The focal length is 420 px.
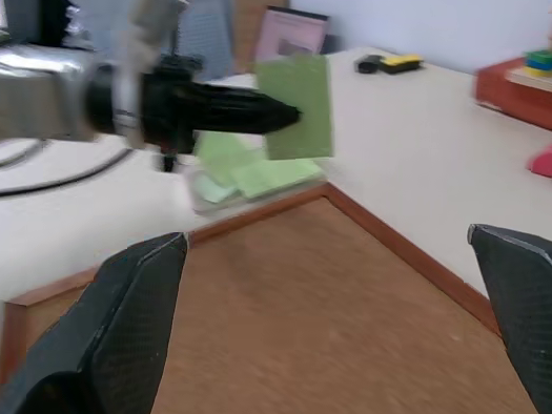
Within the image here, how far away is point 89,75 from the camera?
0.897 feet

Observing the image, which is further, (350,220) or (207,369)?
(350,220)

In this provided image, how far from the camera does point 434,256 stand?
0.313 metres

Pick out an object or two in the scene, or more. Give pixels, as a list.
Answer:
- clear box [233,173]

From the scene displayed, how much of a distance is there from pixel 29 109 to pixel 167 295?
9.53 inches

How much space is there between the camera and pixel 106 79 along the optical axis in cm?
27.5

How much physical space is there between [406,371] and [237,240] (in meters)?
0.175

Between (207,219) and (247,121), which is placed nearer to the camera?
(247,121)

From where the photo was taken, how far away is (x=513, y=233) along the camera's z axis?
0.288ft

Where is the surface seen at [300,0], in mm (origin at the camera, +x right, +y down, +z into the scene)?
(64, -546, 1077)

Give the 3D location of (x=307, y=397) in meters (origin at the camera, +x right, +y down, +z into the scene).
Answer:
(0.017, 0.104, 0.226)

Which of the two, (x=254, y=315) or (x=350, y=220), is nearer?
(x=254, y=315)

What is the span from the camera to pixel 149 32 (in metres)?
0.227

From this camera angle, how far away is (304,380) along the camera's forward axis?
9.22 inches

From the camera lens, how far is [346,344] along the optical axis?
252 millimetres

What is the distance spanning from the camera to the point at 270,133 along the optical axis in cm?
29.7

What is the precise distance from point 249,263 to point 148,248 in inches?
9.65
